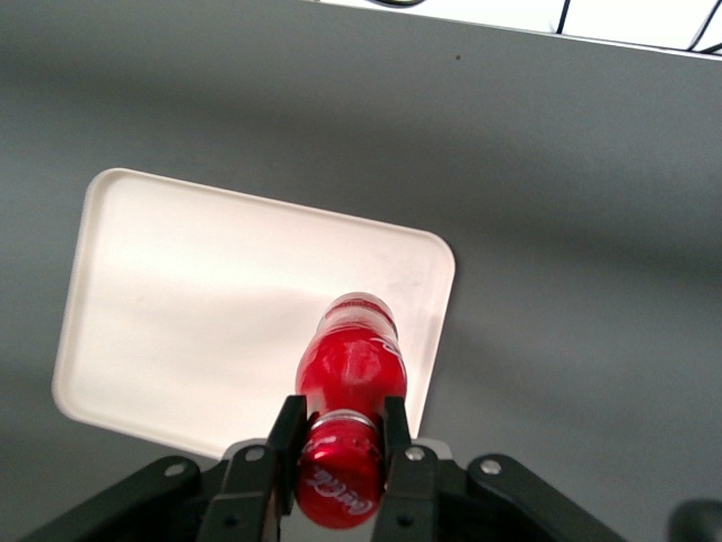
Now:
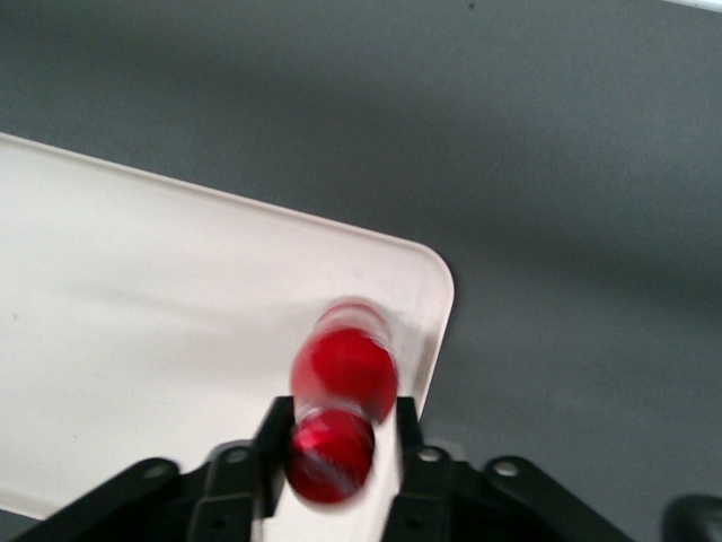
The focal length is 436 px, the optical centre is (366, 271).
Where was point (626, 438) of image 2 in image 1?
[586, 375]
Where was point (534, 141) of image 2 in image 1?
[508, 154]
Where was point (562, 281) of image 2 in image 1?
[532, 257]
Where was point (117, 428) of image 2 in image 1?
[208, 372]
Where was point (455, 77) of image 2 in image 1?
[448, 109]
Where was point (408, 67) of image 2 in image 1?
[413, 103]
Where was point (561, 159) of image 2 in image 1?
[529, 166]
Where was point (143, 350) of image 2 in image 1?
[226, 315]
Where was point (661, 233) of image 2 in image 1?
[607, 219]
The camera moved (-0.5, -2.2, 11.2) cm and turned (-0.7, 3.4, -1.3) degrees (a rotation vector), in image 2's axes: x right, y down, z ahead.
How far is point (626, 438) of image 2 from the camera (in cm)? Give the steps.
Same point in image 1: (586, 375)
Lens distortion: small
Corrected for the turn = (586, 375) rotated by (0.7, -3.4, 1.3) degrees = (552, 371)
Disparity in x = 552 - 626 = -74 px
Pixels from centre = 552 - 366 = 186 px
Depth = (focal length × move right - pixels from centre × move ahead) / disparity = (436 × (-0.5) - 186 × 11.2) / (-74) = (-218 - 2083.2) / (-74) = -2301.2 / (-74) = 31.1 cm
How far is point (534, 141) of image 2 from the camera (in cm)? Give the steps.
Same point in image 1: (508, 154)
Lens distortion: small
Corrected for the turn = (508, 154) rotated by (0.7, -3.4, 1.3) degrees = (483, 153)
Disparity in x = 483 - 534 = -51 px
Pixels from centre = 483 - 366 = 117 px
Depth = (focal length × move right - pixels from centre × move ahead) / disparity = (436 × (-0.5) - 117 × 11.2) / (-51) = (-218 - 1310.4) / (-51) = -1528.4 / (-51) = 30.0 cm
